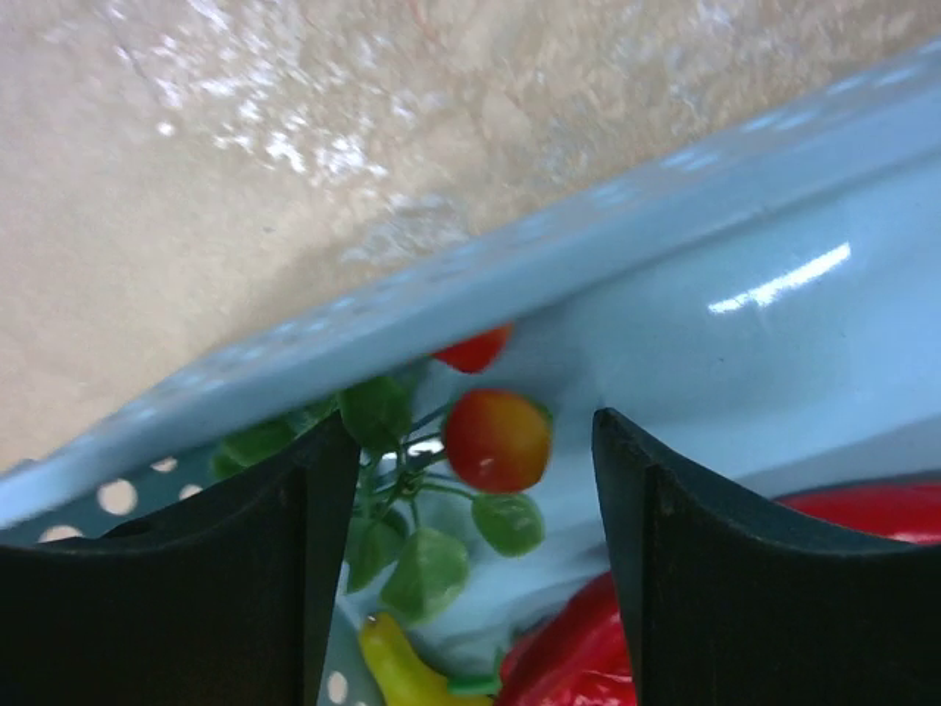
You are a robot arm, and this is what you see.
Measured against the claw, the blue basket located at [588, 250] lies right.
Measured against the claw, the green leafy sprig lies left.
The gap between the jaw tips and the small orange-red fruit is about 1.5 cm.
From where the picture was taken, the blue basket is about 5.1 cm away.
